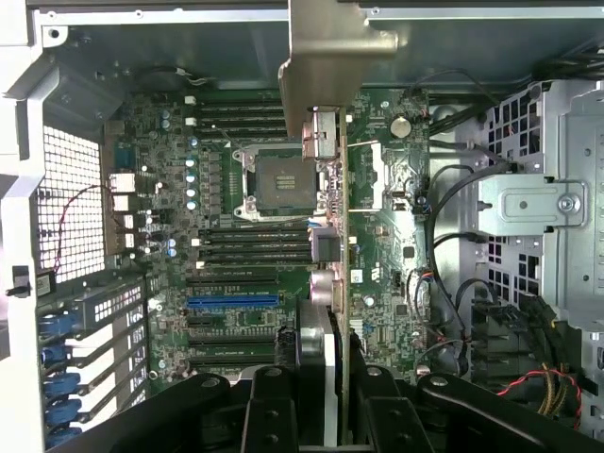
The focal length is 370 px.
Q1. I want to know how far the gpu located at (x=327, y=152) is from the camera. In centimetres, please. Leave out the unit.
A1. 11.8

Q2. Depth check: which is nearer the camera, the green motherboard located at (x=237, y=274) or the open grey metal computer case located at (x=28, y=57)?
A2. open grey metal computer case

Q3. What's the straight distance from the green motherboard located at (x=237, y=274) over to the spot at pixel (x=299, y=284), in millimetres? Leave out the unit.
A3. 63

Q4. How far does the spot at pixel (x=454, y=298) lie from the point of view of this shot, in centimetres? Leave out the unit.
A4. 38.0

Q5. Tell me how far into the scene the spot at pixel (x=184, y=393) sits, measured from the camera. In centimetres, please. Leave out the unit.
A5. 9.5

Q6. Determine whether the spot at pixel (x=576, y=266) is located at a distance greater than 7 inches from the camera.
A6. Yes.

